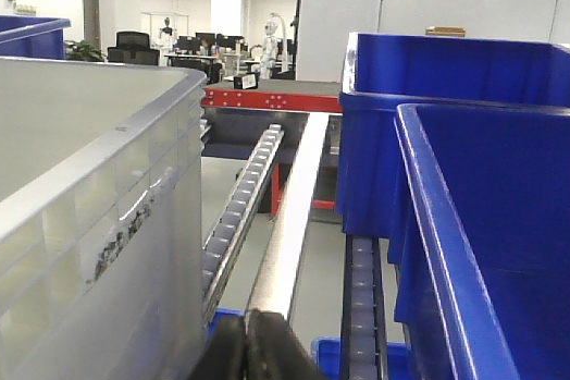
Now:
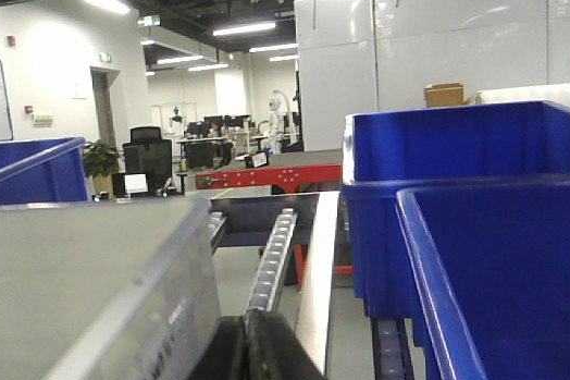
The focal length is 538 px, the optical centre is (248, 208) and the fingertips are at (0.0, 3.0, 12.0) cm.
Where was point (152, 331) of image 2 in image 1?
[132, 185]
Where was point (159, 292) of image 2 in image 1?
[143, 148]
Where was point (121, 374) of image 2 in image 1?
[95, 217]
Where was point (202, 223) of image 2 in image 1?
[195, 95]
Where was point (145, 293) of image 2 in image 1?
[129, 141]
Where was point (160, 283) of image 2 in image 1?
[145, 138]
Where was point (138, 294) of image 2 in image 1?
[122, 140]
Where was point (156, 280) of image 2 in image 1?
[141, 131]
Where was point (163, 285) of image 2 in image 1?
[148, 143]
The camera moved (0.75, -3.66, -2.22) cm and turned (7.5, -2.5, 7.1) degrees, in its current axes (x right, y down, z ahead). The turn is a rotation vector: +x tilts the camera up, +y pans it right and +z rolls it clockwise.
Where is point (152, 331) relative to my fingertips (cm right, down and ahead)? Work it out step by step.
Same point in image 1: (132, 185)
Lens distortion: small
Without the rotation = (132, 185) rotated by (-7.5, 2.5, -7.1) degrees = (158, 268)
Shift in y = 268 - 331 = -63 px
Pixels from centre = 268 - 208 = 60 px
Depth = (focal length × move down - pixels from centre × move ahead) / shift = (538 × (-3.66) - 60 × (-2.22)) / (-63) = (-1969.08 - (-133.2)) / (-63) = -1835.88 / (-63) = 29.1 cm
Right of the camera = (x - centre x) × depth / focal length = (152 - 248) × 29.1 / 538 = -5.2 cm
Down from the camera = (y - centre y) × depth / focal length = (331 - 208) × 29.1 / 538 = 6.7 cm
Offset = (right, down, depth) - fingertips = (-5.2, 6.7, 29.1) - (0.0, 3.0, 12.0) = (-5.2, 3.7, 17.1) cm
Would the fingertips close on that exact spot? no
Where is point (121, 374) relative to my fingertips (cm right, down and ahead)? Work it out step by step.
Same point in image 1: (95, 217)
Lens distortion: small
Without the rotation = (95, 217) rotated by (-7.5, 2.5, -7.1) degrees = (125, 305)
Shift in y = 305 - 374 = -69 px
Pixels from centre = 305 - 208 = 97 px
Depth = (focal length × move down - pixels from centre × move ahead) / shift = (538 × (-3.66) - 97 × (-2.22)) / (-69) = (-1969.08 - (-215.34)) / (-69) = -1753.74 / (-69) = 25.4 cm
Right of the camera = (x - centre x) × depth / focal length = (121 - 248) × 25.4 / 538 = -6.0 cm
Down from the camera = (y - centre y) × depth / focal length = (374 - 208) × 25.4 / 538 = 7.8 cm
Offset = (right, down, depth) - fingertips = (-6.0, 7.8, 25.4) - (0.0, 3.0, 12.0) = (-6.0, 4.8, 13.4) cm
Would the fingertips close on that exact spot? no
